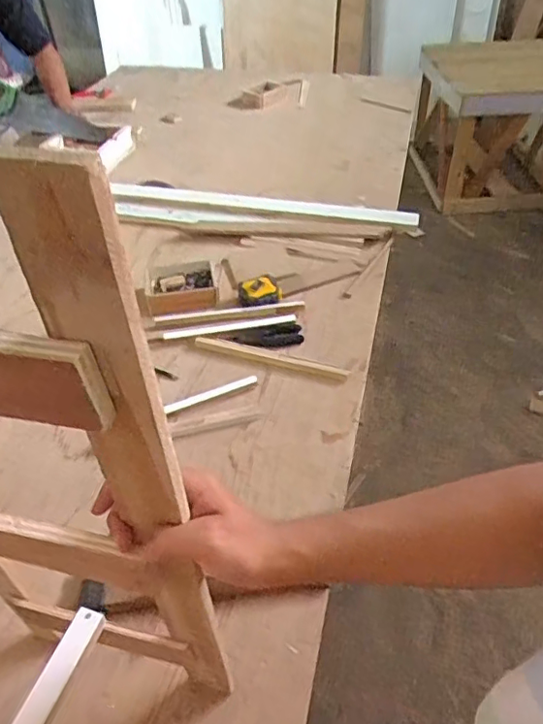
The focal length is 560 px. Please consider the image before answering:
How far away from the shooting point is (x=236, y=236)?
4.164 ft

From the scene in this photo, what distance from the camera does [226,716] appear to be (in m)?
0.61

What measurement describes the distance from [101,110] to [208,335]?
4.263 ft

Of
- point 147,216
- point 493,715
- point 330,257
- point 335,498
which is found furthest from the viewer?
point 147,216

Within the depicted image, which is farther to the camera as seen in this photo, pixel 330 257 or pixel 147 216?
pixel 147 216

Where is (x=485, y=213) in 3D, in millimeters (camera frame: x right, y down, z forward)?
(1025, -713, 2671)

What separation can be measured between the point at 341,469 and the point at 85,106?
5.438 ft

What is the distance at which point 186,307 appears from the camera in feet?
3.61

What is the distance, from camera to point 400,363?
6.259 feet

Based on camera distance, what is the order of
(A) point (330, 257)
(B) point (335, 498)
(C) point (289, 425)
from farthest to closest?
(A) point (330, 257) → (C) point (289, 425) → (B) point (335, 498)

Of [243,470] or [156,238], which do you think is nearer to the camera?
[243,470]

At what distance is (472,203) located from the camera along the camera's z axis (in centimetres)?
271.6

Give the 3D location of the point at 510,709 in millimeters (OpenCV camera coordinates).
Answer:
(153, 223, 358)

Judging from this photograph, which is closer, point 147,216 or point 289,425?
point 289,425

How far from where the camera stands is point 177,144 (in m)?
1.72

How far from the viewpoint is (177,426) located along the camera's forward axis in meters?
0.87

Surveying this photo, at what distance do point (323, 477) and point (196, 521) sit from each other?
484 millimetres

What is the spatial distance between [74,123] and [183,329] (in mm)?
1045

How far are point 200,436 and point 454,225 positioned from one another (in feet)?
6.74

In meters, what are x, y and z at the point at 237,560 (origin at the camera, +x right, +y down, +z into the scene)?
(-0.023, 0.131, 0.368)

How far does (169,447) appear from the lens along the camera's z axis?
1.055 ft

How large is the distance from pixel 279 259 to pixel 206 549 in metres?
0.92

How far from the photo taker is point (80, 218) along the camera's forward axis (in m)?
0.23
